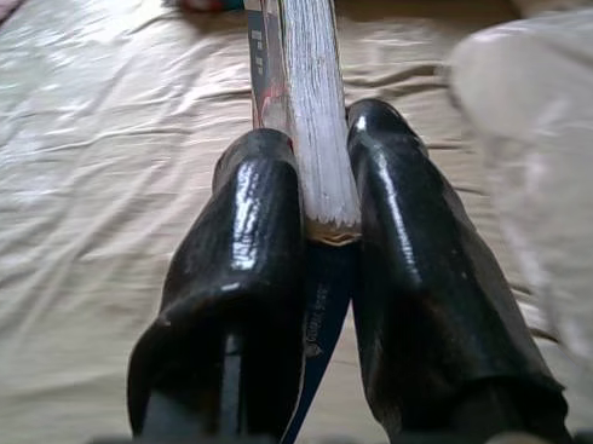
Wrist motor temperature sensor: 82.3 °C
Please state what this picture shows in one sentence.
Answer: The picture shows a thick book between two shiny black gripper fingers above a rumpled beige cloth.
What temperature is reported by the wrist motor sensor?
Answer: The wrist motor sensor reports 82.3 °C.
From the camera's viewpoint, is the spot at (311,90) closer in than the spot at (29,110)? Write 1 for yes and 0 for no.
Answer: 1
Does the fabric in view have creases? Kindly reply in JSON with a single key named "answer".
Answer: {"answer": "yes"}
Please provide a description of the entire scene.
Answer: Two glossy black gripper fingers are positioned on either side of a thick book, whose page edges face the camera. Beneath them lies a wrinkled, pale beige cloth, and a pale, soft-looking item is visible at the right side.
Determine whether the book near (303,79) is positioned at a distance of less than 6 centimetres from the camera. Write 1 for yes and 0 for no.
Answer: 0
